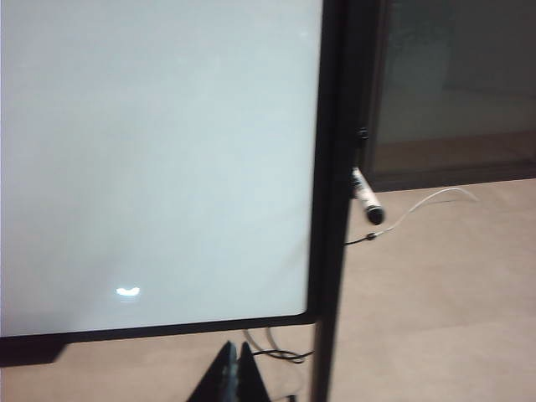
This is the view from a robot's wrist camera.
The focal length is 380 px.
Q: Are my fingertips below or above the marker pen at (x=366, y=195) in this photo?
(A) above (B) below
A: B
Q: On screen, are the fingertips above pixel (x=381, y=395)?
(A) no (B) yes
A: B
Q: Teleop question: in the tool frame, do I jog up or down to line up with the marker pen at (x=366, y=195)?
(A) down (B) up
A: A
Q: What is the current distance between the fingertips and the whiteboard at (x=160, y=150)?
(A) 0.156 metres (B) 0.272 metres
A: B
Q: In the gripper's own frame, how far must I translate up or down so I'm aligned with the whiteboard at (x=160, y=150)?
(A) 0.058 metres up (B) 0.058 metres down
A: B
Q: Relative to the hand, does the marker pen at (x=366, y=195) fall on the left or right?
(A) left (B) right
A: B
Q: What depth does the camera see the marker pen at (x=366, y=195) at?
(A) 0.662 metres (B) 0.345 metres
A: B
